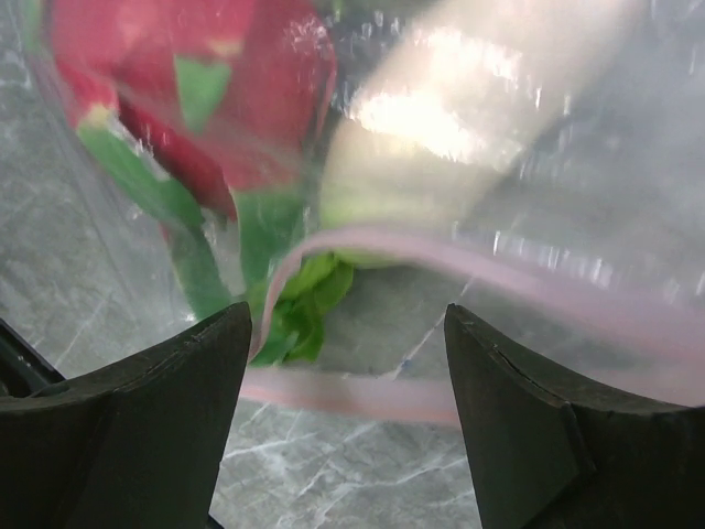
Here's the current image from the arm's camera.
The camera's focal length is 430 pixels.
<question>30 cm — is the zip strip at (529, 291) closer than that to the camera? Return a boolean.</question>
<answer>True</answer>
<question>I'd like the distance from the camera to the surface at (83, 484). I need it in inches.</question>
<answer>Its depth is about 2.5 in.</answer>
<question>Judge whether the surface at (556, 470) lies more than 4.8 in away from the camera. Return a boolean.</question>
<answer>False</answer>
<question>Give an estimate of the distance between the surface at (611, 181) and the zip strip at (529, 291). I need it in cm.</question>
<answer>Best guess: 5.5 cm.</answer>
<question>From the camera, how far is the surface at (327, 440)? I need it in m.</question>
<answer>That's 0.205 m.</answer>
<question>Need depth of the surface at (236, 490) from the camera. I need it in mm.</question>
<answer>The camera is 217 mm from the surface at (236, 490).</answer>
